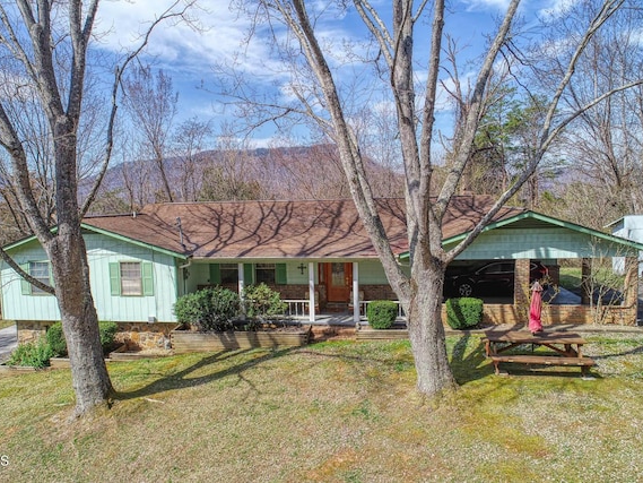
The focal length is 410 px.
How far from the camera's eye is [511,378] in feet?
26.6

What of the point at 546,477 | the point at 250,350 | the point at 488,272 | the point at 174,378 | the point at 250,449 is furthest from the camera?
the point at 488,272

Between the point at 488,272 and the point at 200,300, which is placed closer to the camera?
the point at 200,300

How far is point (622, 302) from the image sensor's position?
11.7 m

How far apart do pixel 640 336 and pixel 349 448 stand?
8877mm

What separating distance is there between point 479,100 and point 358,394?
18.6 ft

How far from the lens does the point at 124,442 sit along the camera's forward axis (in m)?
6.68

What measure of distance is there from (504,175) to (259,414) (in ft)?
85.7

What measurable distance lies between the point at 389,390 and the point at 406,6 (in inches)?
260

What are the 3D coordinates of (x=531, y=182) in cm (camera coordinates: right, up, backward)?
(1532, 429, -3036)

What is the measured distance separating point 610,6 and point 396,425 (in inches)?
290

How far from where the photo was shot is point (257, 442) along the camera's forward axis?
6.42m

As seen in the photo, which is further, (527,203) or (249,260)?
(527,203)

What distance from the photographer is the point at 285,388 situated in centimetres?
838

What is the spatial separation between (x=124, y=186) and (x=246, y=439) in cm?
2535

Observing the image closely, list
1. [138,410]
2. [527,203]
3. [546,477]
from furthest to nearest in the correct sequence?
1. [527,203]
2. [138,410]
3. [546,477]

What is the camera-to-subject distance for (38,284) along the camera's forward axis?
712 cm

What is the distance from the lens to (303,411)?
24.1 feet

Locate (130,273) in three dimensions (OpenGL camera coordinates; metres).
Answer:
(-5.92, -0.98, -12.49)

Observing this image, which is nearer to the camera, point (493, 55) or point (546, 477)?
point (546, 477)

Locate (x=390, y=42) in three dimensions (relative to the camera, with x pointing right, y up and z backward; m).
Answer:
(1.22, 3.53, -7.31)

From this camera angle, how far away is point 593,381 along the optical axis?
310 inches

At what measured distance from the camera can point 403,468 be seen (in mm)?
5531
